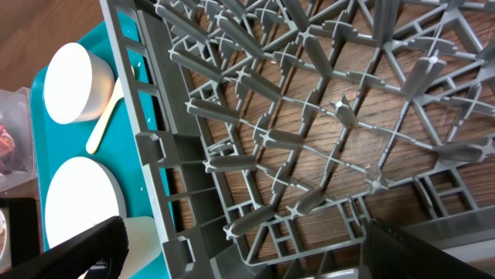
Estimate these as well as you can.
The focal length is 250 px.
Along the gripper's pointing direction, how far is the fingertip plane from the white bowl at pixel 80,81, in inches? It's 11.1 in.
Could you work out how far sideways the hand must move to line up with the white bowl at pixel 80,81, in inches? Probably 9.3 in to the left.
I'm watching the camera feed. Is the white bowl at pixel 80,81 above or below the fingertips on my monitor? In the photo, the white bowl at pixel 80,81 is above the fingertips.
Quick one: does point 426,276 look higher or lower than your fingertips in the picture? In the picture, point 426,276 appears lower than the fingertips.
